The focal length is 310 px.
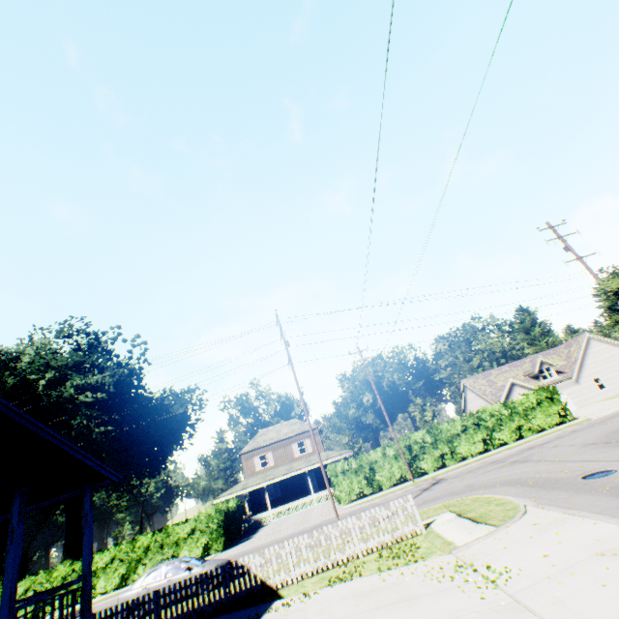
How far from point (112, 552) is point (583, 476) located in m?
32.1

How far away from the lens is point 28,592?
23906 millimetres

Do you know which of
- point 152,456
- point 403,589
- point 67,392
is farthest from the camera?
point 152,456

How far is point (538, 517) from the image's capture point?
9.05 metres

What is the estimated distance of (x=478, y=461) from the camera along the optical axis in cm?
2322

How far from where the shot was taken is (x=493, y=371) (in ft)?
144

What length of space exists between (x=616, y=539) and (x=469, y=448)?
894 inches

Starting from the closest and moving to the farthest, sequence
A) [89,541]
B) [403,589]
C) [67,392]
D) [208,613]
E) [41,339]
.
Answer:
[403,589] → [89,541] → [208,613] → [67,392] → [41,339]

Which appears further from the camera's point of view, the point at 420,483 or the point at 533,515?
the point at 420,483

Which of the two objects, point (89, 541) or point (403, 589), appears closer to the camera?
point (403, 589)

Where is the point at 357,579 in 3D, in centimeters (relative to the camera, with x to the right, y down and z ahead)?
(134, 755, 865)

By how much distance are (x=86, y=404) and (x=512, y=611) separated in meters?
53.6

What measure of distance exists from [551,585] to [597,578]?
0.75 metres

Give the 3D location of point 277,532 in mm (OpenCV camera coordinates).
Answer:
(-2550, 17546, 24359)

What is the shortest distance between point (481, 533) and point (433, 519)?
3542 millimetres

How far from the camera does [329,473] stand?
2700 cm

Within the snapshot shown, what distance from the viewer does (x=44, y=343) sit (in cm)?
4703

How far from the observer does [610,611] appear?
466cm

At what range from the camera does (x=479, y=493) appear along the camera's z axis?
14.2 metres

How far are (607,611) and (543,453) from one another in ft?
55.4

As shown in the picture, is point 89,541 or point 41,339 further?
point 41,339

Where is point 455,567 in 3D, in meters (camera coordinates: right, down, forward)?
(3.65, 6.47, 7.77)

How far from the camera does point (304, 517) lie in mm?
27438
